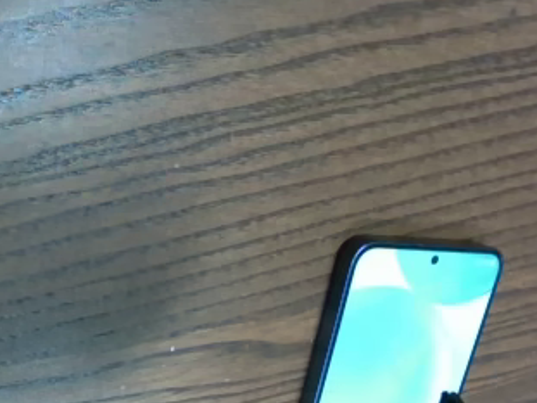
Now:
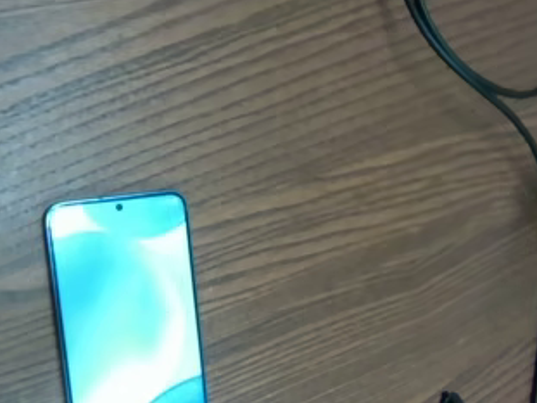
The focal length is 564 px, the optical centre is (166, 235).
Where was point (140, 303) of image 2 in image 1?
[408, 384]
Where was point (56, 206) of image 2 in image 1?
[366, 245]
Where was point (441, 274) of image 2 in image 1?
out of view
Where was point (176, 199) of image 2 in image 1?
[495, 261]
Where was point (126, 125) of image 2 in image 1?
[470, 144]
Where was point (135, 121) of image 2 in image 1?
[481, 141]
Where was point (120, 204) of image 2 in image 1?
[436, 257]
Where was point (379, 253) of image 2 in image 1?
out of view
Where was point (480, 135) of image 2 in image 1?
out of view
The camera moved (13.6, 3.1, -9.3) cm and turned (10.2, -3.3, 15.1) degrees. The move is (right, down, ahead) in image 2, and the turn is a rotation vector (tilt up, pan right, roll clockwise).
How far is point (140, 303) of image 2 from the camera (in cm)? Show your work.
In image 1: (408, 384)
Lens distortion: small
With the camera's turn undone = (408, 384) rotated by (-10.2, 3.3, -15.1) degrees = (510, 422)
Shift in x = 510 - 140 = 370 px
Pixels from centre = 510 - 166 = 344 px
Depth = (focal length * move right - pixels from centre * move ahead) / shift = (564 * 13.6 - 344 * (-9.3)) / 370 = (7670.4 - (-3199.2)) / 370 = 10869.6 / 370 = 29.4 cm
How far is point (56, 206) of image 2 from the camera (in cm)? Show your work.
In image 1: (366, 245)
Lens distortion: small
With the camera's turn undone = (366, 245) rotated by (-10.2, 3.3, -15.1) degrees = (414, 288)
Shift in x = 414 - 56 = 358 px
Pixels from centre = 414 - 166 = 248 px
Depth = (focal length * move right - pixels from centre * move ahead) / shift = (564 * 13.6 - 248 * (-9.3)) / 358 = (7670.4 - (-2306.4)) / 358 = 9976.8 / 358 = 27.9 cm
